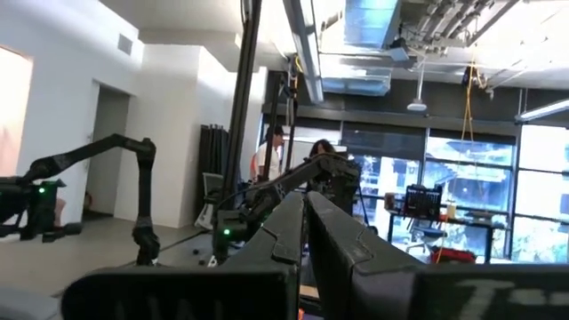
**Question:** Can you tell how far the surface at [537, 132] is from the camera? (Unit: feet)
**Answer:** 13.7

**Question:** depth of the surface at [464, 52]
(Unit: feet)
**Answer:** 12.2

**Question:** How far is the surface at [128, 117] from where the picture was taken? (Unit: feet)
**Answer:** 14.6

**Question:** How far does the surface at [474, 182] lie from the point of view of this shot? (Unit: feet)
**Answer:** 14.1

